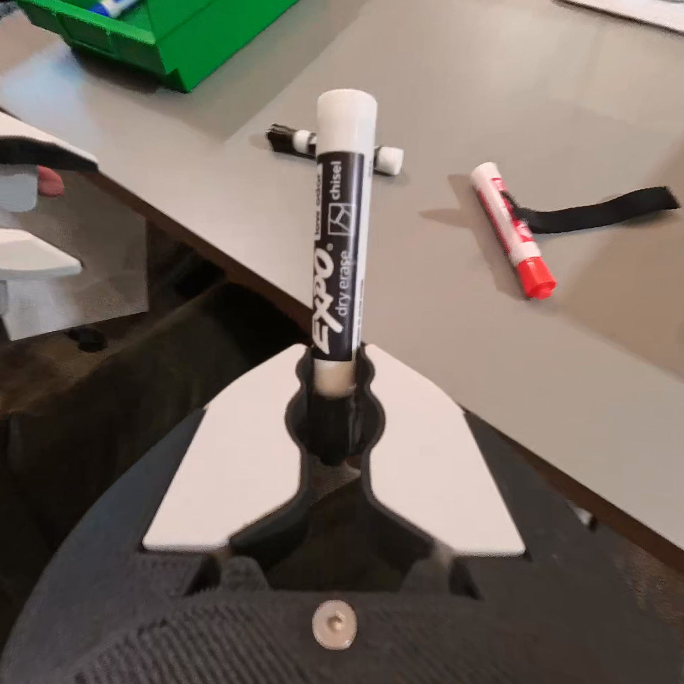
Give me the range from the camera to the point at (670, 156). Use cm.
Roughly 32.0 cm.
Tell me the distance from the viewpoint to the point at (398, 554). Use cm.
Approximately 6.9 cm.
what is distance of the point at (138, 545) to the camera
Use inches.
It's roughly 2.4 in from the lens.
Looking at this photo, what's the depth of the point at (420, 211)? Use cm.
I'd say 30.5 cm.
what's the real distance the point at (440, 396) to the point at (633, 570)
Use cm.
Best guess: 100.6 cm.
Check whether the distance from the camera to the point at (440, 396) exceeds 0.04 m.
yes
